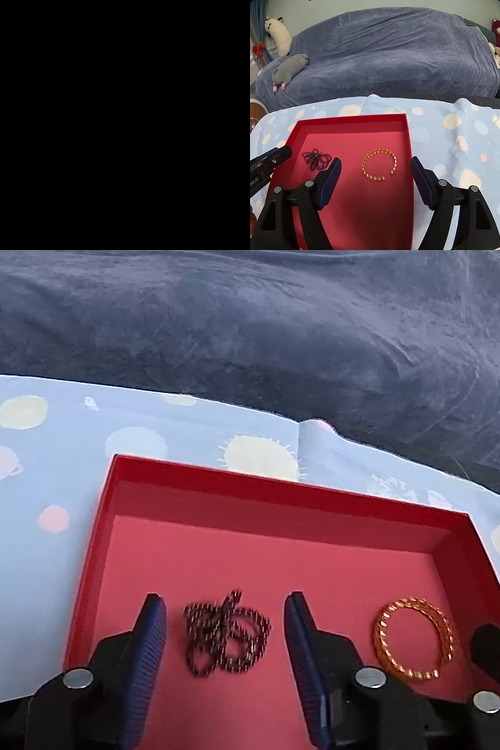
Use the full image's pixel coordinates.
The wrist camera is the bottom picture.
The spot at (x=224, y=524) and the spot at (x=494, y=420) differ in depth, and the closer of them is the spot at (x=224, y=524).
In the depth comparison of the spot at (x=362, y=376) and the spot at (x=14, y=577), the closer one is the spot at (x=14, y=577).
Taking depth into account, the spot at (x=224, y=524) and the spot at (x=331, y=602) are 80 mm apart.
